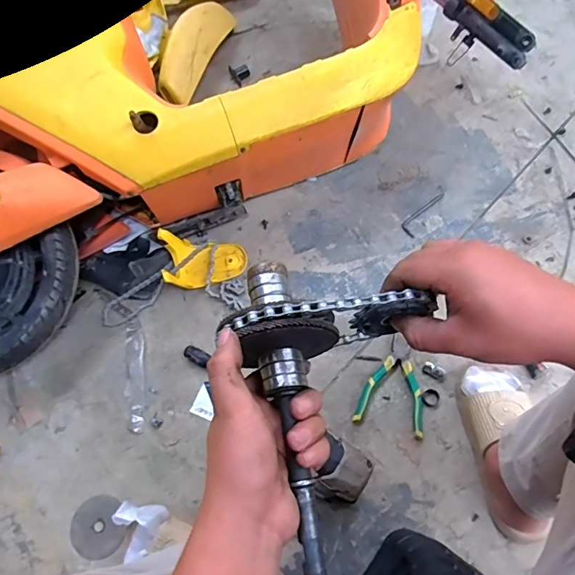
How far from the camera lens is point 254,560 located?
0.264 meters

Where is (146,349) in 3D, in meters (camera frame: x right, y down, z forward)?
(-0.270, 0.120, 0.876)

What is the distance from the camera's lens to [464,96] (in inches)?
42.14

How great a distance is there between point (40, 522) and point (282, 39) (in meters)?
1.186

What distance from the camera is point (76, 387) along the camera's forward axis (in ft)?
2.828

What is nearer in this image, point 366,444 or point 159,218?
point 366,444

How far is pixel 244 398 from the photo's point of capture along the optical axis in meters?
0.290

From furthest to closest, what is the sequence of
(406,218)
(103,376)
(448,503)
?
(406,218) → (103,376) → (448,503)

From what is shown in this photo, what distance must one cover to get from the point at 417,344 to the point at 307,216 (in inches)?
26.26

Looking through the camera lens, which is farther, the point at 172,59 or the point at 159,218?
the point at 172,59

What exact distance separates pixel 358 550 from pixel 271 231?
2.020ft

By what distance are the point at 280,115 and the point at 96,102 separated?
0.974 ft

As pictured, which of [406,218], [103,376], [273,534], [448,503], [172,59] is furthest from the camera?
[172,59]

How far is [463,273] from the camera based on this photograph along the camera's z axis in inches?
11.74

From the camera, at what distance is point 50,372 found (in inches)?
34.74

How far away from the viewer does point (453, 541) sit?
706 millimetres

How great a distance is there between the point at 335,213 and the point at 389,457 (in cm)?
49.9

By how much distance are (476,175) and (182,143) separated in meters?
0.611

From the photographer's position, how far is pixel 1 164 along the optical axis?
2.695ft

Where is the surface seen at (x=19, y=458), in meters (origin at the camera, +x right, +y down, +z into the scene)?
(-0.476, 0.305, 0.807)

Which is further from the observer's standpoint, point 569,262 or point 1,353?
point 569,262

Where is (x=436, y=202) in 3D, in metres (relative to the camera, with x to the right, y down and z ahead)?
(0.317, -0.179, 0.967)

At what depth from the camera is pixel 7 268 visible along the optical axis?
79.9 cm
